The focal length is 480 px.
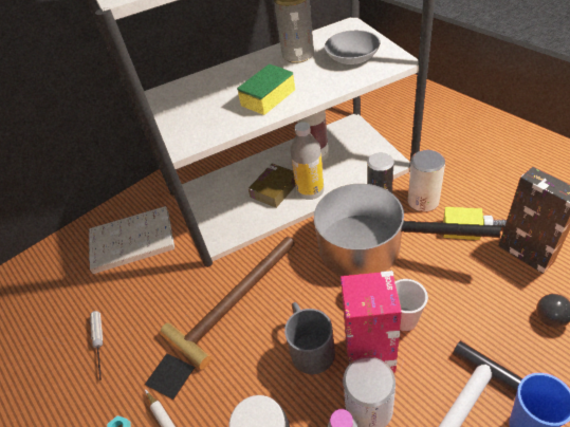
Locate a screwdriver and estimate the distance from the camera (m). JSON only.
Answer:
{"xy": [96, 334], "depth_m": 0.898}

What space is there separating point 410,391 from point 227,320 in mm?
348

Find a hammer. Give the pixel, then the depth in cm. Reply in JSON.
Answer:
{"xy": [221, 309], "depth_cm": 89.1}

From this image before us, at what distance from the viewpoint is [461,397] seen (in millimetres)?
725

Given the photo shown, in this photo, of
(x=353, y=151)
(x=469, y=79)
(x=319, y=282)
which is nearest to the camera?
(x=319, y=282)

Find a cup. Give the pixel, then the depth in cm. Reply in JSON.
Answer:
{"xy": [543, 405], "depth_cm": 68.9}

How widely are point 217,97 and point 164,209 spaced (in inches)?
12.43

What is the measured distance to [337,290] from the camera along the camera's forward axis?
913mm

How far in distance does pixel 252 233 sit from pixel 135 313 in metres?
0.28

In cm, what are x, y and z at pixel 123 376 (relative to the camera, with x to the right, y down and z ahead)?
(-28.6, 28.9, 85.1)

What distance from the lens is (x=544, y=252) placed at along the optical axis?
0.84m

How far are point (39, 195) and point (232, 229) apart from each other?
424 millimetres

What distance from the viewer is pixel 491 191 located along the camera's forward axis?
1030 mm

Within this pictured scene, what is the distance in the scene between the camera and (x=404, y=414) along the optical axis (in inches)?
29.23

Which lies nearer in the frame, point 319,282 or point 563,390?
point 563,390

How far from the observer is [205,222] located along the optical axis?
106.0 cm

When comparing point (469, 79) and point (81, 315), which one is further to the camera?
point (469, 79)

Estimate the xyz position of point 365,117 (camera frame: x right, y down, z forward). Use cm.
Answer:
(21.1, -25.2, 126.1)

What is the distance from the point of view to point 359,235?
3.255ft

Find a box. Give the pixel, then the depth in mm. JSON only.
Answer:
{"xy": [371, 317], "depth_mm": 657}

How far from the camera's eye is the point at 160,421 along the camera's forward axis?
77.3cm
